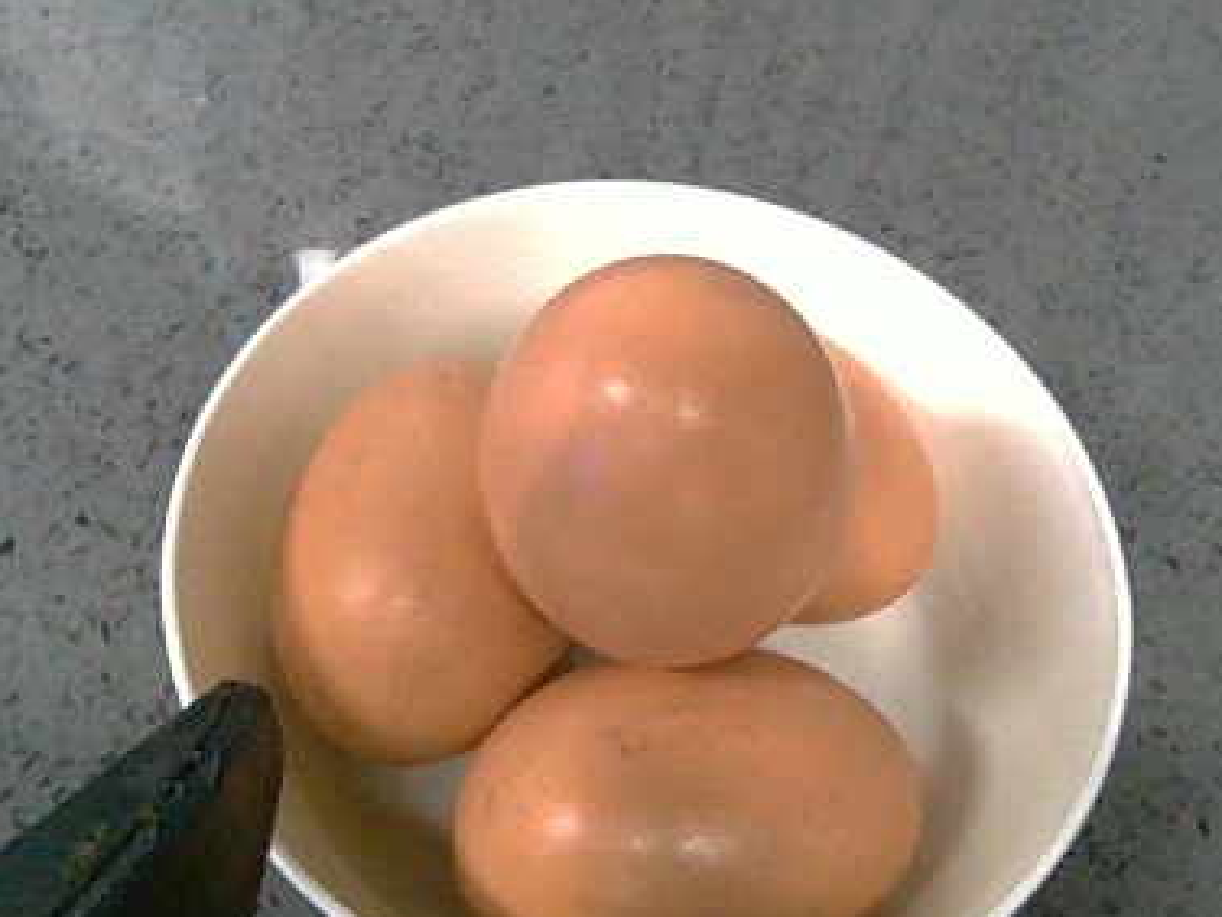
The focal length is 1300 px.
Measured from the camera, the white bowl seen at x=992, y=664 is 6.9 inches away.
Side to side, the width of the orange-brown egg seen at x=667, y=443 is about 1.5 inches.
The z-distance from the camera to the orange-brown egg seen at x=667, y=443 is 5.0 inches.
